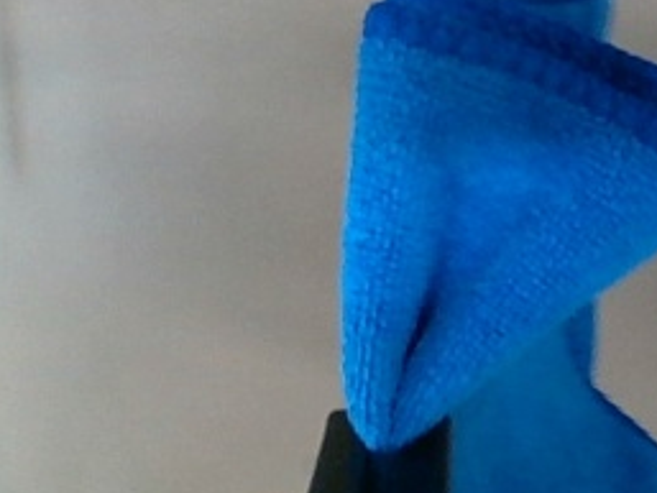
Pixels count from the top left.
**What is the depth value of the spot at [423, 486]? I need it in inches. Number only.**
5.5

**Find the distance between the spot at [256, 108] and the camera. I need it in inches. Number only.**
24.2

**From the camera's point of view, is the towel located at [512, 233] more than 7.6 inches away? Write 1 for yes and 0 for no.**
0

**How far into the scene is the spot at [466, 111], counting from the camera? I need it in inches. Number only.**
5.5

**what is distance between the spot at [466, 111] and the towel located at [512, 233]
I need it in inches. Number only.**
0.7

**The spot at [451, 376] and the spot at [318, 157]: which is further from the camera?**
spot at [318, 157]

